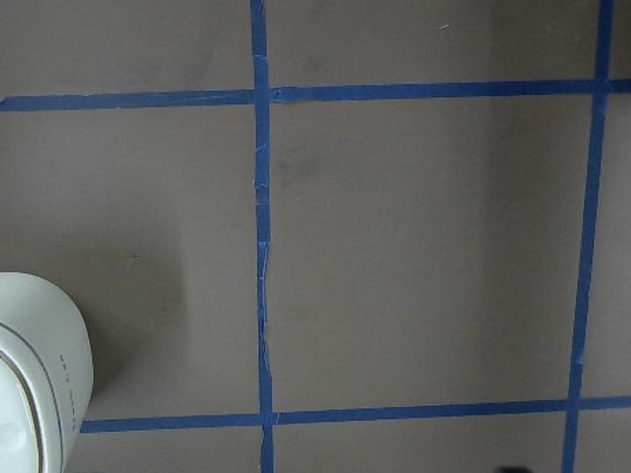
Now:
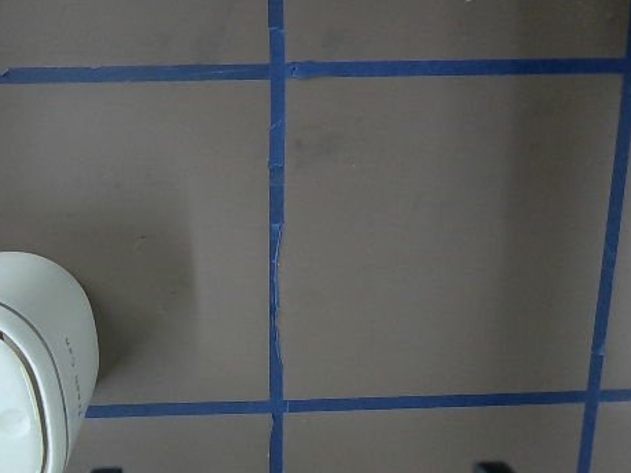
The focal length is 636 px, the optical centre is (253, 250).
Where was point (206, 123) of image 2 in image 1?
[194, 146]
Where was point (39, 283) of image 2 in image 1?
[34, 303]
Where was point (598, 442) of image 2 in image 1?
[580, 449]
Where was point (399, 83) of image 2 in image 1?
[378, 106]
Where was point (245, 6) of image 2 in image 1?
[229, 35]
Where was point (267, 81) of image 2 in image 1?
[252, 106]
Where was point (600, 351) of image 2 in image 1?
[579, 361]
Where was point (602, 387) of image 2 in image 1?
[582, 395]
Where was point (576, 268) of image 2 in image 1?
[554, 281]
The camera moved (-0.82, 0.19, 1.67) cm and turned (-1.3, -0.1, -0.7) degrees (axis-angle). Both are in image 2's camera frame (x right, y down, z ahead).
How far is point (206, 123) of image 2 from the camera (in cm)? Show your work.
Match in image 1: (194, 146)
Lens distortion: small
With the camera's turn undone = (194, 146) rotated by (1.3, 0.1, 0.7) degrees = (196, 130)
Shift in x = 196 − 206 = -10 px
Pixels from centre = 196 − 253 = -57 px
Depth = (focal length × move right − pixels from centre × move ahead) / shift = (636 × (-0.82) − (-57) × 1.67) / (-10) = (-521.52 − (-95.19)) / (-10) = -426.33 / (-10) = 42.6 cm
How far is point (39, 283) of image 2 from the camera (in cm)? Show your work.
Match in image 1: (34, 303)
Lens distortion: small
With the camera's turn undone = (34, 303) rotated by (1.3, 0.1, 0.7) degrees = (35, 286)
Shift in x = 35 − 39 = -4 px, too small to triangulate
Estimated depth ≈ 37.4 cm
